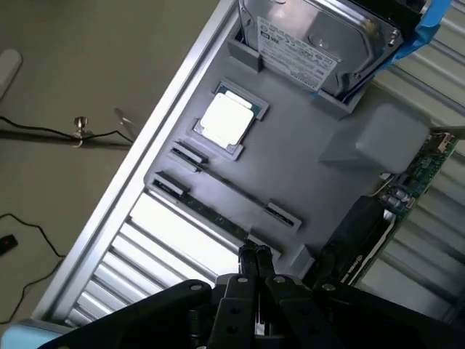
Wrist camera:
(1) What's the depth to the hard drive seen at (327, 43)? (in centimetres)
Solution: 17.1 centimetres
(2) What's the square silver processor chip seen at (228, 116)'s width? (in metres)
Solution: 0.042 metres
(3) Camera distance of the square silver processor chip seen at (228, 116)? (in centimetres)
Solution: 27.6 centimetres
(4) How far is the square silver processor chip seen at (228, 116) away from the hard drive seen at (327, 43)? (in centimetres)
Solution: 12.3 centimetres
